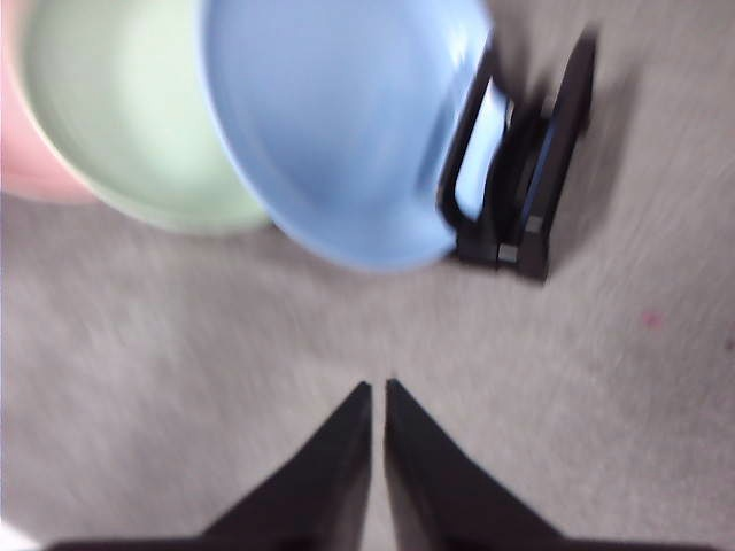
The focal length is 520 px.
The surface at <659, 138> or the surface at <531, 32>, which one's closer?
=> The surface at <659, 138> is closer to the camera.
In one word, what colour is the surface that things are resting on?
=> Grey
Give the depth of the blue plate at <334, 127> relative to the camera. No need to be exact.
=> Somewhere near 0.29 m.
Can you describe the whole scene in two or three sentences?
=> Three round, plate-like dishes in pink, green and blue overlap in a row at the upper left, with a black object with upright parts at the right edge of the blue one. They are on a plain greyish surface with a small reddish spot on the right. Two dark gripper fingers reach in from the bottom of the view, with clear surface in front of them.
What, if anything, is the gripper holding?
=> Nothing
